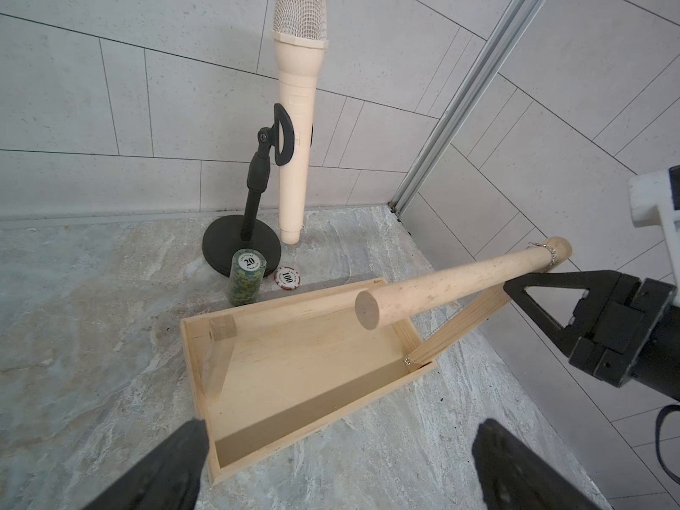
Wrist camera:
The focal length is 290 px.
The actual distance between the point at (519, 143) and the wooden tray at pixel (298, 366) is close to fifty-two centimetres.
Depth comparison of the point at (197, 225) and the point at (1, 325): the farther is the point at (197, 225).
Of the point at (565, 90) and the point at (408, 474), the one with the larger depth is the point at (565, 90).
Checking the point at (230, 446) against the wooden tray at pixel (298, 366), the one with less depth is the point at (230, 446).
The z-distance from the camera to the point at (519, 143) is fifty-two centimetres.
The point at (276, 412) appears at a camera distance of thirty centimetres.
